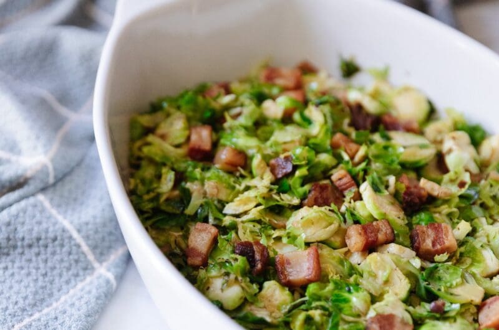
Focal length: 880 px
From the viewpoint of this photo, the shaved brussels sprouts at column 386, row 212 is 0.374 m away.
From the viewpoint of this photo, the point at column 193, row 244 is 0.365 m away.
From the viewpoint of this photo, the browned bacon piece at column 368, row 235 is 0.362 m away.
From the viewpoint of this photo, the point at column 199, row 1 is 0.428 m away.
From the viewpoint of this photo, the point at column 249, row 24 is 0.456 m away.
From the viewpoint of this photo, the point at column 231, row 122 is 0.422 m away.
